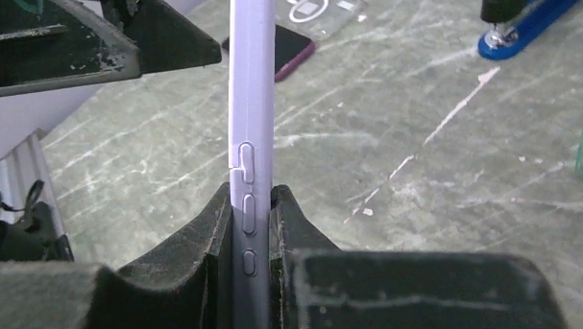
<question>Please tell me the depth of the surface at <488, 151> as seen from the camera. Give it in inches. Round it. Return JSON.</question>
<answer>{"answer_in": 13}</answer>
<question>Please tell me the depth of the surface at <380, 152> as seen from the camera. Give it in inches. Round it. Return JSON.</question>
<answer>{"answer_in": 15}</answer>
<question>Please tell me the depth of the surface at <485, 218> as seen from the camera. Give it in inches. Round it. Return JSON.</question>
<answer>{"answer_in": 12}</answer>
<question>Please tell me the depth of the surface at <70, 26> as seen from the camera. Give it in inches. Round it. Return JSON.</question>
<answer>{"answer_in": 6}</answer>
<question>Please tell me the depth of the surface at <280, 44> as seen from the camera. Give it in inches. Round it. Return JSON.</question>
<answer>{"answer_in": 20}</answer>
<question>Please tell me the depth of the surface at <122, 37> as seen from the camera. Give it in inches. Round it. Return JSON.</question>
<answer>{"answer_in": 6}</answer>
